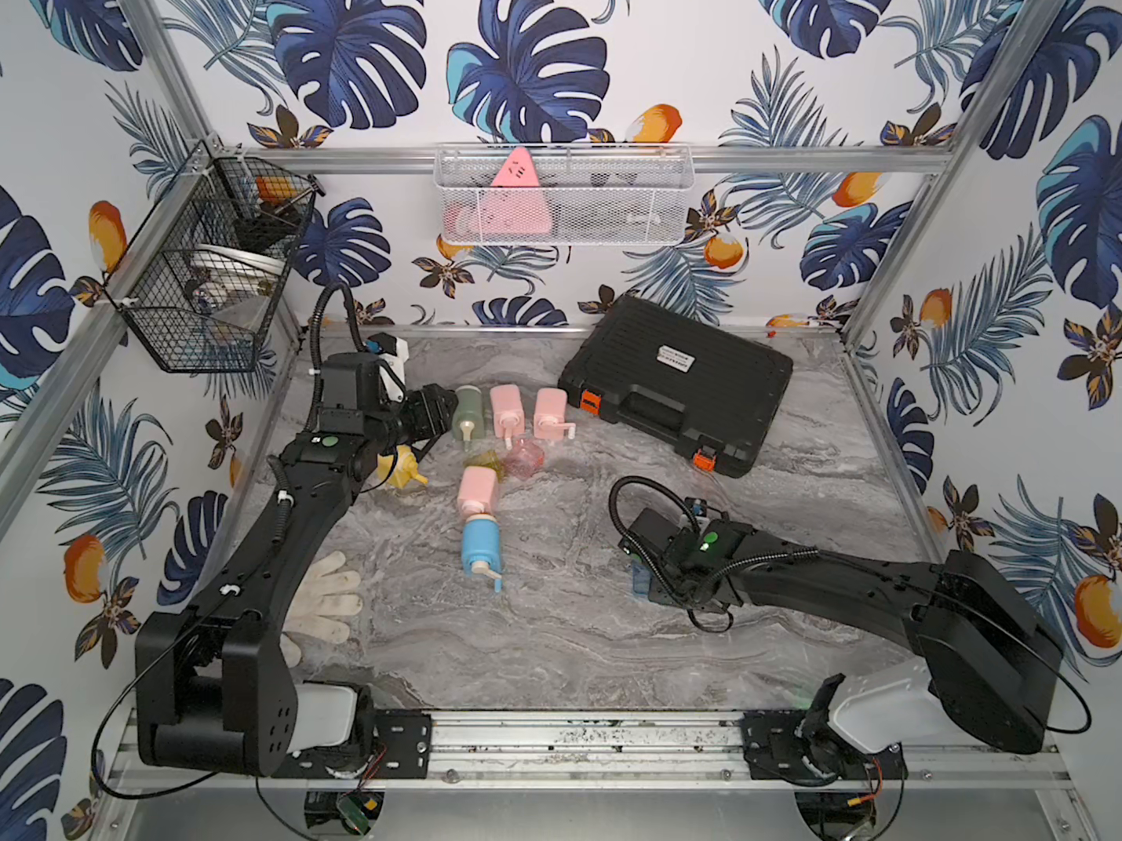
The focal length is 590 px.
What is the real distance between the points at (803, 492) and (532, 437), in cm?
47.8
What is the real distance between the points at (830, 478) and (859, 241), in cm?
45.5
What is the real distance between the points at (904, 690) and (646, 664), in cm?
36.3
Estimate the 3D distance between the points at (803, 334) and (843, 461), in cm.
34.7
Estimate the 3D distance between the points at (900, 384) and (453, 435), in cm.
85.2
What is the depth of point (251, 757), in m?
0.420
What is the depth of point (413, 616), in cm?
87.2
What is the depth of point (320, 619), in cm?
86.6
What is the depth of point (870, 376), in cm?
121.6
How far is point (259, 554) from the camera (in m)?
0.480
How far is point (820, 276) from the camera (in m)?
1.181
